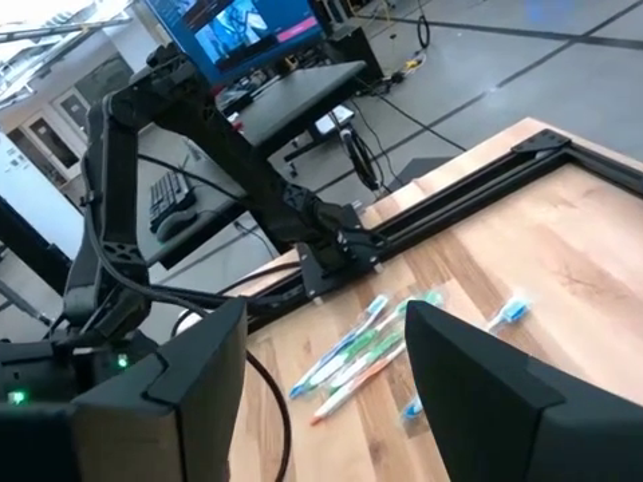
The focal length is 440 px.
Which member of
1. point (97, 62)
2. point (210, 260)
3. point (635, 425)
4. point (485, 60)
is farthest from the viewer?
point (97, 62)

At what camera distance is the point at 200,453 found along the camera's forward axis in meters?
0.069

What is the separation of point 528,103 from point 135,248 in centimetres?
276.9

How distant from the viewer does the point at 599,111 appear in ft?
7.406

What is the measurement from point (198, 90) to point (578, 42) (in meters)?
3.244

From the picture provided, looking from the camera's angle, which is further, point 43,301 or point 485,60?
point 43,301

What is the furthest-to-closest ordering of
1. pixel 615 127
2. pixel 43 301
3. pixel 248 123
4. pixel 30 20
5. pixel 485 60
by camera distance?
pixel 30 20 → pixel 43 301 → pixel 485 60 → pixel 615 127 → pixel 248 123

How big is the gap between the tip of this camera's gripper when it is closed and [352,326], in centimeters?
51.1

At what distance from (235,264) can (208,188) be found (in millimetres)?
1632

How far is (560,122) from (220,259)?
7.128 feet

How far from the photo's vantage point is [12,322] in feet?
12.241

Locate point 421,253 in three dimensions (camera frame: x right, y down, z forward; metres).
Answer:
(0.146, 0.019, 0.656)

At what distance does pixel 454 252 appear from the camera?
0.623 m

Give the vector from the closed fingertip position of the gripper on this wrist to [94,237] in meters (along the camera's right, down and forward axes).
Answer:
(-0.205, -0.022, 0.263)

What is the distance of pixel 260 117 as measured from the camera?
1.242m

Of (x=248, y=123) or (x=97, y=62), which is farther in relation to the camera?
(x=97, y=62)

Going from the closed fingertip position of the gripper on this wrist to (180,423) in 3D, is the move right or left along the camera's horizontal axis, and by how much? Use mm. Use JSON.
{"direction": "left", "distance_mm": 21}

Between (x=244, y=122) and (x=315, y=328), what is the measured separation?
0.836 m

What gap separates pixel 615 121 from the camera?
2136mm

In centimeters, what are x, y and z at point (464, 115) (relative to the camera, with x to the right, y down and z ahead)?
(93.7, -83.0, 296.1)

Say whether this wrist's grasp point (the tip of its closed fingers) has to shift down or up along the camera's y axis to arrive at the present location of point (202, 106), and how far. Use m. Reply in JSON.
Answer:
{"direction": "up", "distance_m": 0.171}

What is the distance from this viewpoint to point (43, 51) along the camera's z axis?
4592 millimetres

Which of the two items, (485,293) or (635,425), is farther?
(485,293)

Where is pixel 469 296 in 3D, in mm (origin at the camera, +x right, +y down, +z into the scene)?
(180, 68, 548)

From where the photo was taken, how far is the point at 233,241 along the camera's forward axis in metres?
3.091

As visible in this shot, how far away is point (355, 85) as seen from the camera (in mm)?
1133

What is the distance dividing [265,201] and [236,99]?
0.989 m
